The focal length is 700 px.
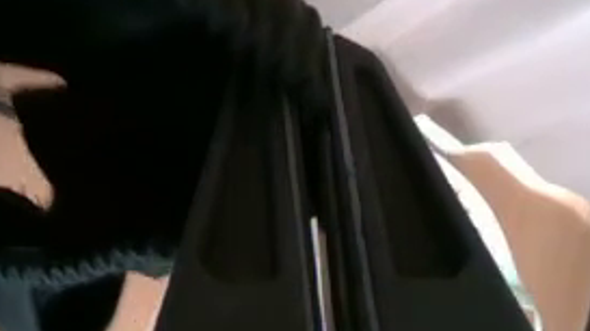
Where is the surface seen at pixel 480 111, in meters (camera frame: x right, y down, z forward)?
(0.329, -0.098, 1.263)

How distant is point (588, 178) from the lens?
1405mm

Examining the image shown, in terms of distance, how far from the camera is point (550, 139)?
1.278 metres

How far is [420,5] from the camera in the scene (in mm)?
987

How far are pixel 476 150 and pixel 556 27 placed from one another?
0.595 m

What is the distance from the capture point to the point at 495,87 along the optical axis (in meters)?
1.140

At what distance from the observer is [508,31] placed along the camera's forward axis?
0.960 meters

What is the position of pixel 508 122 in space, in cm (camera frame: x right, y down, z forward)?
(37.8, -7.9, 126.5)

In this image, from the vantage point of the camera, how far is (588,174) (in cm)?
138.0

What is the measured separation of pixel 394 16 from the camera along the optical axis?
1043 mm

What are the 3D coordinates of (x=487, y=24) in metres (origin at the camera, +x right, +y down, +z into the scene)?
(0.264, -0.195, 0.968)

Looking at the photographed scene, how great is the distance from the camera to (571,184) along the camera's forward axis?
4.812 ft

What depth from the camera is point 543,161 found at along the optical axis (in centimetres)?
140.1
